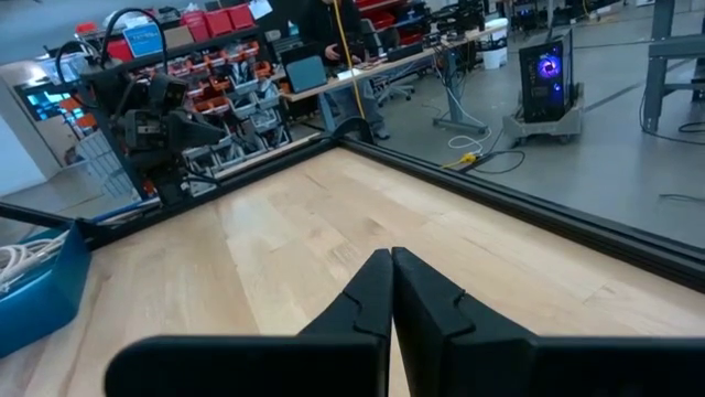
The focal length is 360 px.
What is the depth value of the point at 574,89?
272 centimeters

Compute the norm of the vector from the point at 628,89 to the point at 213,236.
374 centimeters

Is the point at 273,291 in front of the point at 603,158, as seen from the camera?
Yes

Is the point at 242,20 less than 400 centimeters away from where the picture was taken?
Yes

